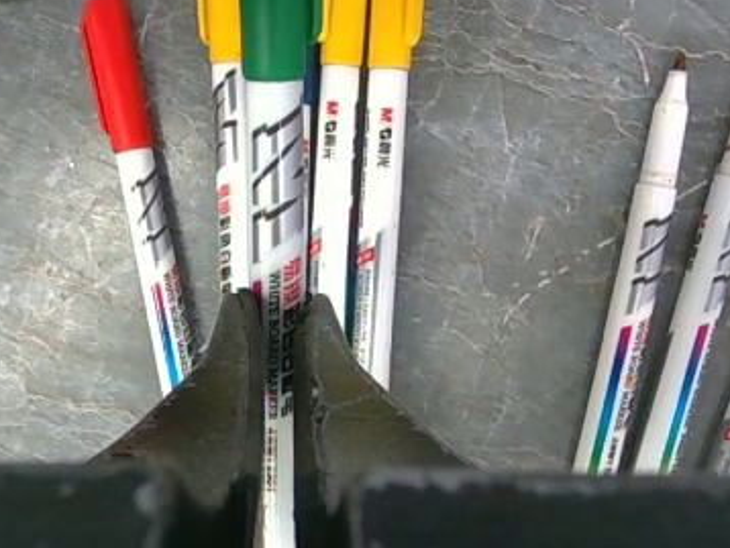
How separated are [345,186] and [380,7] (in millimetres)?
46

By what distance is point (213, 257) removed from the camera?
21.5 cm

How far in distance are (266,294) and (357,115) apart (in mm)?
79

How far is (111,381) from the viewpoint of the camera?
22.0 cm

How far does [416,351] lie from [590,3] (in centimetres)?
10.1

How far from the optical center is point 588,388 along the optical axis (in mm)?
218

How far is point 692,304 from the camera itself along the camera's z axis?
0.676 feet

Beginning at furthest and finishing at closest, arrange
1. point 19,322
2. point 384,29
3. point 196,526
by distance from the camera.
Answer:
point 19,322 → point 384,29 → point 196,526

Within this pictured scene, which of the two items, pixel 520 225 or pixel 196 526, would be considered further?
pixel 520 225

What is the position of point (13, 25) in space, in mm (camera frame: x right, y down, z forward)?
(-97, -69, 209)

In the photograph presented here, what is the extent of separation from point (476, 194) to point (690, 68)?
0.206 ft

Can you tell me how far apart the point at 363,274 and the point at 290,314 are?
0.073m

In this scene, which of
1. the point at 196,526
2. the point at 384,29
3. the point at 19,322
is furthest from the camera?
the point at 19,322

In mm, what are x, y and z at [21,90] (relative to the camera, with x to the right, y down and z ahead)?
(-95, -51, 211)

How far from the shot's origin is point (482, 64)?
209 mm

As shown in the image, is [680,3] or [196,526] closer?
[196,526]

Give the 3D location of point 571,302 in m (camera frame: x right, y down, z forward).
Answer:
(0.054, 0.007, 0.215)

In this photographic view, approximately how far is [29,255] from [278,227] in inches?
4.42

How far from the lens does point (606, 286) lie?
21.5 cm

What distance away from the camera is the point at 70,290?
0.217 meters

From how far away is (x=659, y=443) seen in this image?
8.24 inches

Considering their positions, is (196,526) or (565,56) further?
(565,56)

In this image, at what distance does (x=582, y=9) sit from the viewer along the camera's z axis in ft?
0.678
